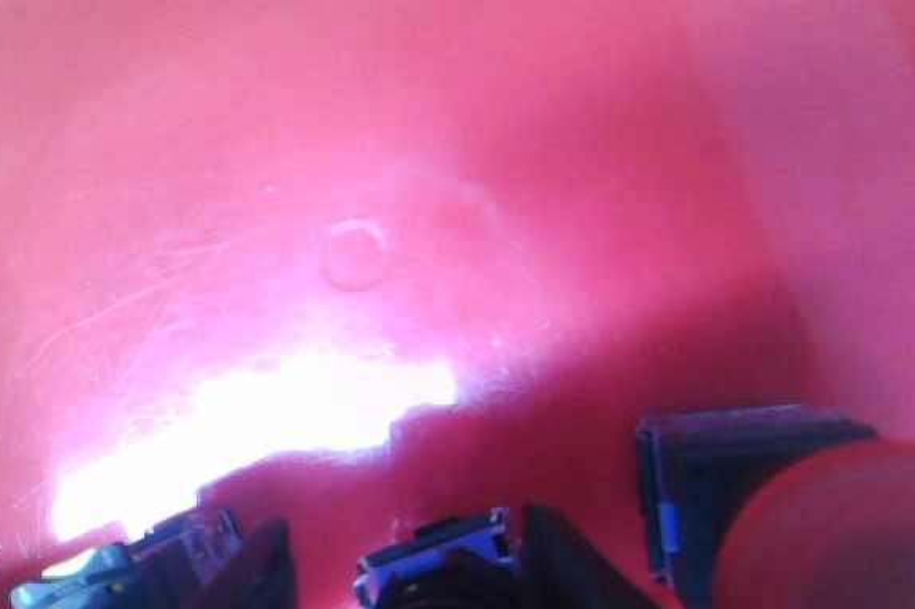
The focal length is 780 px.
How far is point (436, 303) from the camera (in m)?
0.170
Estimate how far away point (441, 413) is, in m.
0.171
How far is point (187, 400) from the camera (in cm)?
17.9
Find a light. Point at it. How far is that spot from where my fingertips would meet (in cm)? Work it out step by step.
Where the fingertips would meet: pixel (422, 576), depth ≈ 11.7 cm
Light: pixel (332, 403), depth ≈ 17.4 cm
Ahead = object depth - fingertip depth = 17.4 - 11.7 = 5.7 cm
Right of the fingertips ≈ -1.9 cm
Down from the fingertips ≈ -2.3 cm
Total distance = sqrt(ahead^2 + right^2 + down^2) = sqrt(5.7^2 + (-1.9)^2 + (-2.3)^2) = 6.4 cm
